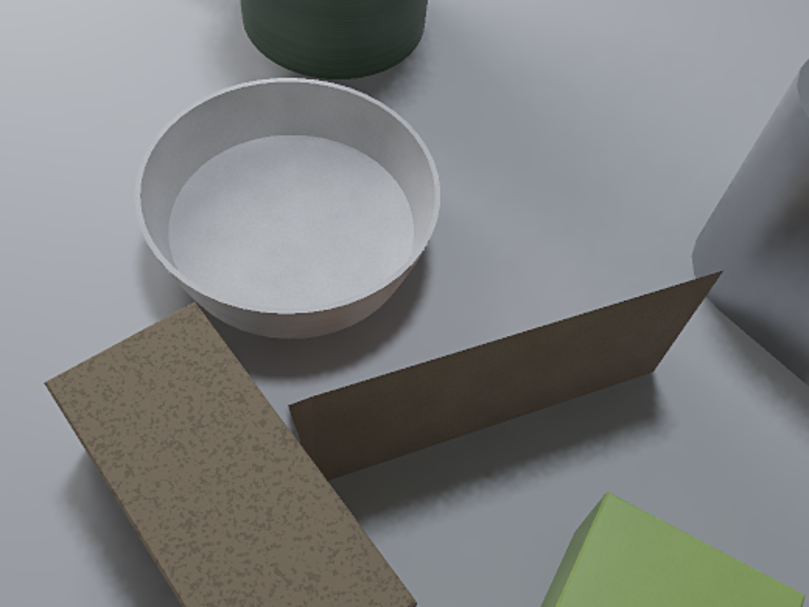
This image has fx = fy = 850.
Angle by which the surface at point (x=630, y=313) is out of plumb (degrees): 0
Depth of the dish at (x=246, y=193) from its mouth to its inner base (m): 0.023
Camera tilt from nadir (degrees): 33
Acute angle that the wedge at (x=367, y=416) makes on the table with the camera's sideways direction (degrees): 21
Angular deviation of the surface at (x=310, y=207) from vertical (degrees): 90
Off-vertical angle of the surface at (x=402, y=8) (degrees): 0
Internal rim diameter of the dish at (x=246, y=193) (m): 0.105
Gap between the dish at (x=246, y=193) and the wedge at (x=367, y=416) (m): 0.022
